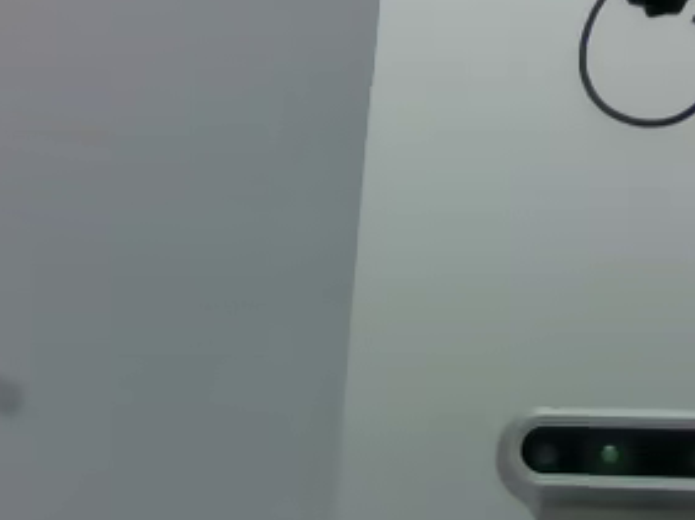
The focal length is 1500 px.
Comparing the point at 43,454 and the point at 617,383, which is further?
the point at 617,383

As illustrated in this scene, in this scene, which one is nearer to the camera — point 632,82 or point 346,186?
point 346,186

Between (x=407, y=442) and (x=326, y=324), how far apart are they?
90.2 centimetres

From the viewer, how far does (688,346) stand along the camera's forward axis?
1.74 m

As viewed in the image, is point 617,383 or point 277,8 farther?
point 617,383

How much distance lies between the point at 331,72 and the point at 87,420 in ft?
0.80

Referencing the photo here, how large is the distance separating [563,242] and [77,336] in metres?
0.98

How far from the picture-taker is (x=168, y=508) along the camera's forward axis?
0.84 m

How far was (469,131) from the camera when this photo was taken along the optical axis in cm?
176.3

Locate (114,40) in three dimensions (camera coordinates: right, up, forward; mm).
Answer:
(-135, 127, 873)

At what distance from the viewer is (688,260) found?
1746 millimetres

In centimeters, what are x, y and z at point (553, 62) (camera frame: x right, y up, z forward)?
(23.5, 22.5, 176.9)

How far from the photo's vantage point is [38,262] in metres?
0.86

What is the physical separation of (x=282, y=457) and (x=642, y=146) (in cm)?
102.0

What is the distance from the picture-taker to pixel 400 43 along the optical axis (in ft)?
5.85

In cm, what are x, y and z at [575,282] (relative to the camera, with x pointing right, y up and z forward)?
(26.0, -2.6, 174.0)

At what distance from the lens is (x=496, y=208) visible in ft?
5.75

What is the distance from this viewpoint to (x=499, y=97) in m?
1.77

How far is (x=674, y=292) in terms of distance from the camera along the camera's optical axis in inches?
68.58

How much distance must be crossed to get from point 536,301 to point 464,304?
8.1cm

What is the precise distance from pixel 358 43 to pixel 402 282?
2.925 feet
